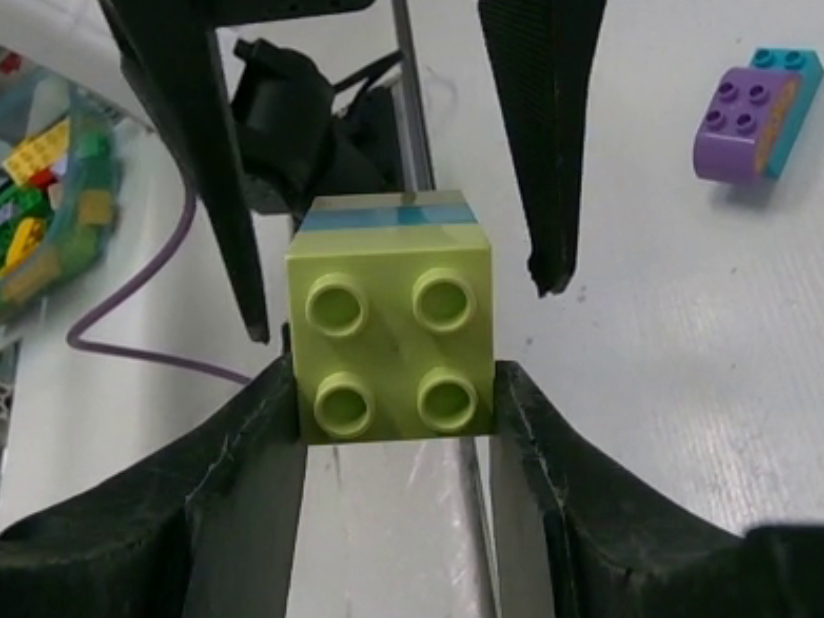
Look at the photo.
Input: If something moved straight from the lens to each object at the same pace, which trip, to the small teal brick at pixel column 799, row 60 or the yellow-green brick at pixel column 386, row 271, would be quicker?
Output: The yellow-green brick.
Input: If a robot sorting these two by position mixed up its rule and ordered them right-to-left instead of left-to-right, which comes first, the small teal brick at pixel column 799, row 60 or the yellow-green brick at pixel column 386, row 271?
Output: The small teal brick.
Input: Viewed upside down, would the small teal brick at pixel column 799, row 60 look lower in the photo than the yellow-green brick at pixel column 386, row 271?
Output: Yes.
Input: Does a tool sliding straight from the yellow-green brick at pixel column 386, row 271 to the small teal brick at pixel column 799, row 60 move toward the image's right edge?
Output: Yes.
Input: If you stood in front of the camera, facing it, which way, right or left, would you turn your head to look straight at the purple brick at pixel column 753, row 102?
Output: Left.
